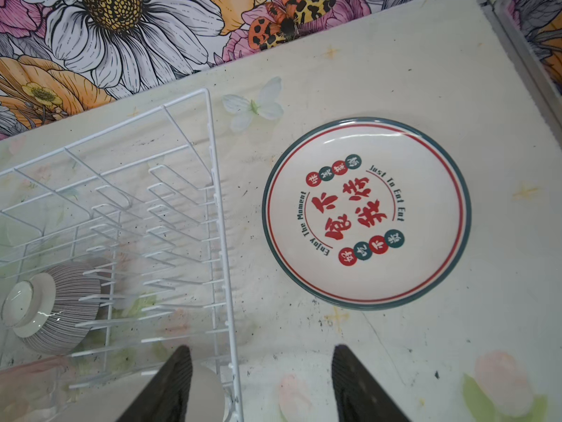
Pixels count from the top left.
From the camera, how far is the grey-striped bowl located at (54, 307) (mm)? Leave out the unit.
252
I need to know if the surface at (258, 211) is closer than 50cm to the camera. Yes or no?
yes
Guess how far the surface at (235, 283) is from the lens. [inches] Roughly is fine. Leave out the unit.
11
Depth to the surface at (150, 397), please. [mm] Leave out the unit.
61
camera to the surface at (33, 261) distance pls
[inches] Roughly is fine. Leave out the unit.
15
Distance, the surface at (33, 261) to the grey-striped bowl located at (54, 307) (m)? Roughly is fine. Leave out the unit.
0.21
